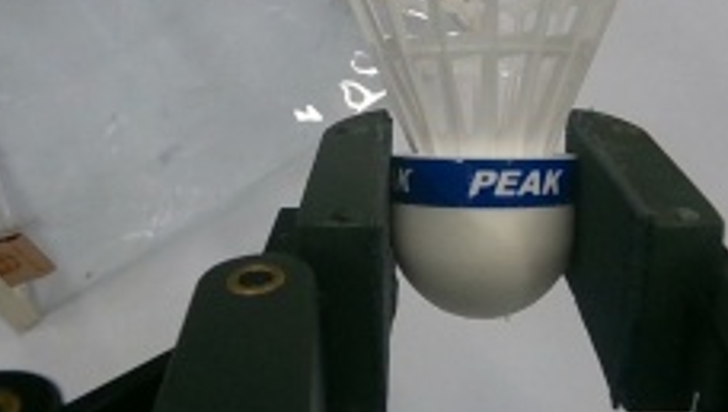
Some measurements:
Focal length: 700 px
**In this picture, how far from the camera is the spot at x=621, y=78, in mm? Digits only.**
312

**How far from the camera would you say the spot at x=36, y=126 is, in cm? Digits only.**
35.0

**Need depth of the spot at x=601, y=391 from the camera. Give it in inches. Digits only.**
10.3

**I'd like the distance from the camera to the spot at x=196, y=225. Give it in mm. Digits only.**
316

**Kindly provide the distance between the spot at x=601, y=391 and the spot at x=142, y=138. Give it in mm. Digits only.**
234

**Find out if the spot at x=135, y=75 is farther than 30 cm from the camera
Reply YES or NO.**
YES

